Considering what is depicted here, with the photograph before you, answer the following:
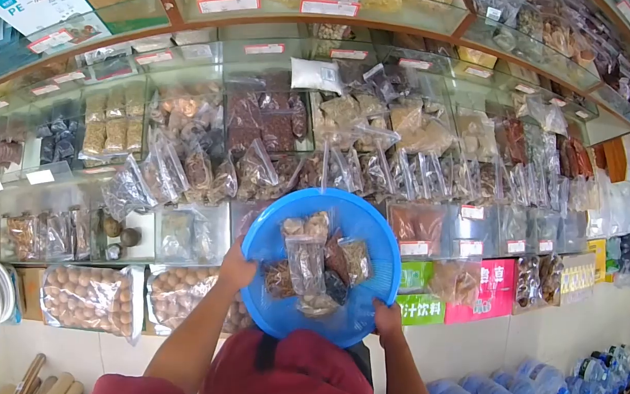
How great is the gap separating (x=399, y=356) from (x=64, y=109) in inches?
42.35

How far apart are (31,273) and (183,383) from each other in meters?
0.853

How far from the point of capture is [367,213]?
2.377 feet

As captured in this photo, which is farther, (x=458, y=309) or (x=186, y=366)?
(x=458, y=309)

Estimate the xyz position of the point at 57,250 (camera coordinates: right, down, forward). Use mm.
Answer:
(-793, 144, 733)

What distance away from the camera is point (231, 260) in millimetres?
612

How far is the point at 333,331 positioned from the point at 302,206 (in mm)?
302

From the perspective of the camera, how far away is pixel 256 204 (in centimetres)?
78.7

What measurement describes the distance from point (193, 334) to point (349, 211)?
455 mm

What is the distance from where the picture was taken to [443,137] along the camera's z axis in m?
0.793

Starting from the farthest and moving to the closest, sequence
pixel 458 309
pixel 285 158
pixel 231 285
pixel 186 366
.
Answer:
pixel 458 309 → pixel 285 158 → pixel 231 285 → pixel 186 366

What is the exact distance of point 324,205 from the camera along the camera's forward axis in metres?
0.747

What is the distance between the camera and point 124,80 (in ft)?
2.310

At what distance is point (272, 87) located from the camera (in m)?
0.772

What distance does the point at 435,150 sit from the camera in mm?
776

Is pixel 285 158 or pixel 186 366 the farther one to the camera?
pixel 285 158

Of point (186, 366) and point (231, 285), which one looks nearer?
point (186, 366)

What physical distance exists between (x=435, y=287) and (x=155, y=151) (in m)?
0.832

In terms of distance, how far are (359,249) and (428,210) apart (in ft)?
0.903

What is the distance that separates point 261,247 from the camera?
0.711 meters

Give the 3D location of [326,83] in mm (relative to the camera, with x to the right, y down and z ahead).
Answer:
(38, -270, 724)

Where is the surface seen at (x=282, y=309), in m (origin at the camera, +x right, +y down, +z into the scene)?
(-0.073, 0.266, 0.719)

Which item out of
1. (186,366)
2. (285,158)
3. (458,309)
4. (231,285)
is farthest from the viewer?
(458,309)
